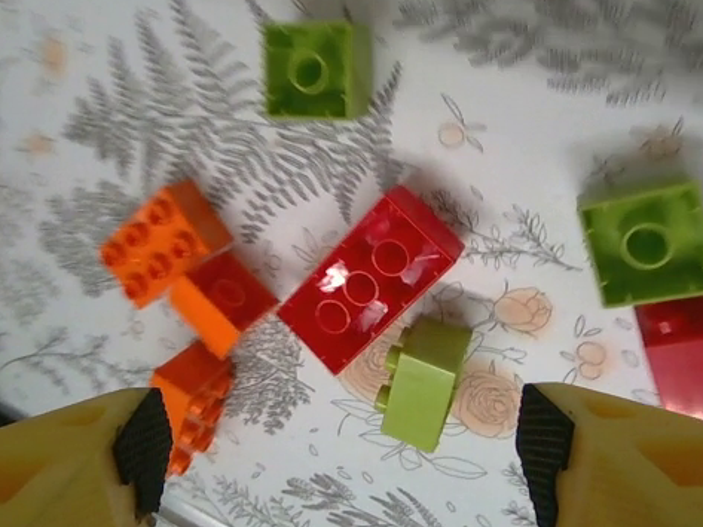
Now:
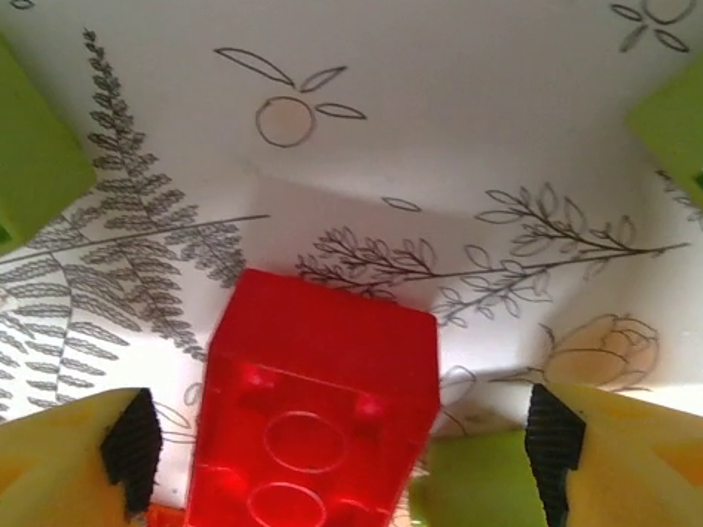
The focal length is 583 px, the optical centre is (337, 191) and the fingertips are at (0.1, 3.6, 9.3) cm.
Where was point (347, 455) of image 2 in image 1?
[403, 272]
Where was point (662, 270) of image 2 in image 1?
[566, 278]
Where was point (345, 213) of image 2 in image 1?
[451, 184]
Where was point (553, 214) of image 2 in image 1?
[534, 228]
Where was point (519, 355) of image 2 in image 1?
[488, 290]
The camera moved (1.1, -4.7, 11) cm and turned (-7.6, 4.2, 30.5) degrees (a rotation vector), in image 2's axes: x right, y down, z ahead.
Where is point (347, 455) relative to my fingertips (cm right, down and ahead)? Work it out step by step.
Same point in image 1: (403, 272)
Lens distortion: small
Without the rotation = (403, 272) rotated by (7.6, -4.2, -30.5) degrees = (373, 164)
Shift in y = 164 - 455 = -291 px
Pixels from centre = 164 - 191 = -27 px
Depth = (focal length * move down - pixels from centre * move ahead) / shift = (583 * (-4.7) - (-27) * 11) / (-291) = (-2740.1 - (-297)) / (-291) = -2443.1 / (-291) = 8.4 cm
Right of the camera = (x - centre x) * depth / focal length = (347 - 337) * 8.4 / 583 = 0.1 cm
Down from the camera = (y - centre y) * depth / focal length = (455 - 191) * 8.4 / 583 = 3.8 cm
Offset = (right, down, depth) - fingertips = (0.1, 3.8, 8.4) - (0.1, 3.6, 9.3) = (0.0, 0.2, -0.9) cm
Would closing now pinch that exact spot? yes
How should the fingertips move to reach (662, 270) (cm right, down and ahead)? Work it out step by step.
Same point in image 1: (566, 278)
Lens distortion: small
Without the rotation = (566, 278) rotated by (7.6, -4.2, -30.5) degrees = (512, 89)
Shift in y = 89 - 270 = -181 px
Pixels from centre = 89 - 191 = -102 px
Depth = (focal length * move down - pixels from centre * move ahead) / shift = (583 * (-4.7) - (-102) * 11) / (-181) = (-2740.1 - (-1122)) / (-181) = -1618.1 / (-181) = 8.9 cm
Right of the camera = (x - centre x) * depth / focal length = (662 - 337) * 8.9 / 583 = 5.0 cm
Down from the camera = (y - centre y) * depth / focal length = (270 - 191) * 8.9 / 583 = 1.2 cm
Offset = (right, down, depth) - fingertips = (5.0, 1.2, 8.9) - (0.1, 3.6, 9.3) = (4.9, -2.4, -0.4) cm
Would closing now pinch that exact spot? no
